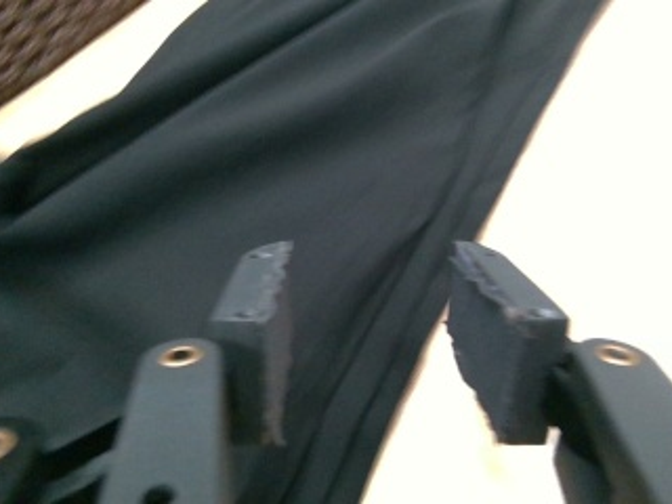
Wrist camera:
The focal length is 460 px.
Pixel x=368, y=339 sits 15 centimetres from the camera.
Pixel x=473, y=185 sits 18 centimetres from the camera.
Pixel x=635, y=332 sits 13 centimetres from the camera.
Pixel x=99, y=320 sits 19 centimetres from the camera.
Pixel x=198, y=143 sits 22 centimetres from the camera.
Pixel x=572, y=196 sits 16 centimetres from the camera.
